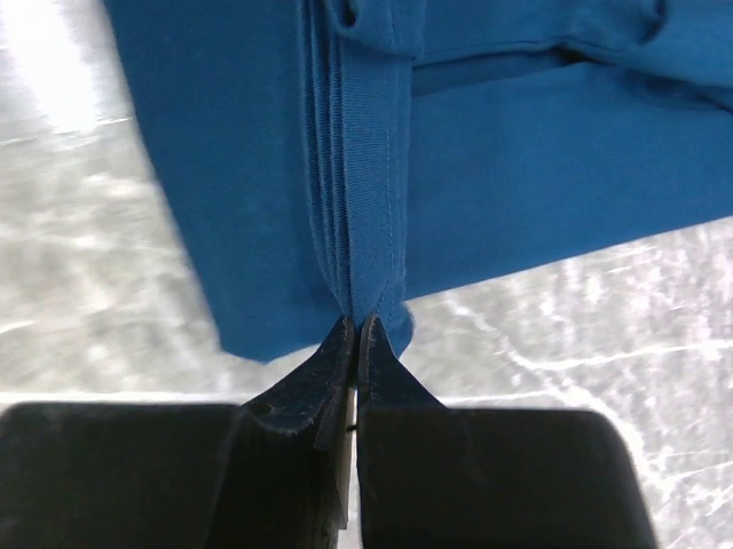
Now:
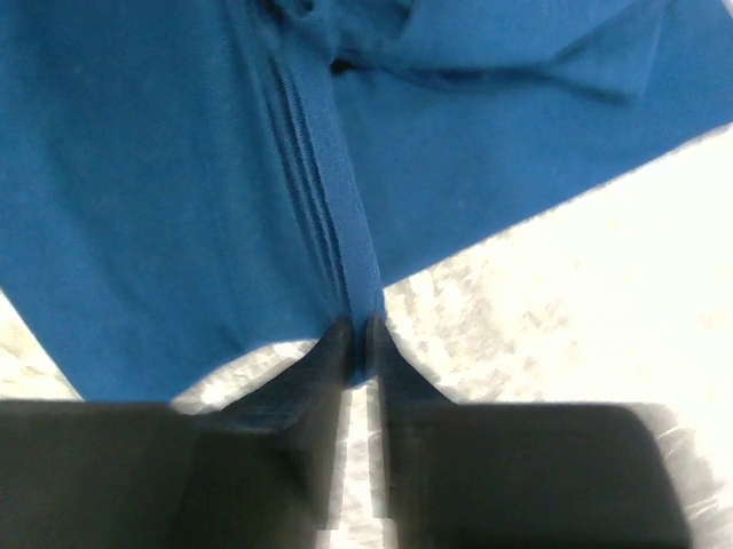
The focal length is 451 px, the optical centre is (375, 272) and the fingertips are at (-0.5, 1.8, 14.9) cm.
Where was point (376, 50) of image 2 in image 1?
[618, 50]
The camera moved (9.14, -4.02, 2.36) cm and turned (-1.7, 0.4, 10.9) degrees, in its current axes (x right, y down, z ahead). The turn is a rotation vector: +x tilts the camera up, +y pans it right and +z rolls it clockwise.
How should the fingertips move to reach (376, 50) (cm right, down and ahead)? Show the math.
In image 1: (618, 50)
Lens distortion: small
Without the rotation = (618, 50) rotated by (1.7, -0.4, -10.9) degrees = (570, -9)
Parallax in x = 570 - 376 = 194 px
Pixels from centre = 570 - 375 = 195 px
Depth = (focal length · move right - pixels from centre · move ahead) / parallax = (451 · 9.14 - 195 · 2.36) / 194 = (4122.14 - 460.2) / 194 = 3661.94 / 194 = 18.9 cm
Right of the camera = (x - centre x) · depth / focal length = (376 - 375) · 18.9 / 451 = 0.0 cm
Down from the camera = (y - centre y) · depth / focal length = (50 - 272) · 18.9 / 451 = -9.3 cm
Offset = (right, down, depth) - fingertips = (0.0, -9.3, 18.9) - (-0.5, 1.8, 14.9) = (0.5, -11.1, 4.0) cm
Between the fingers? no
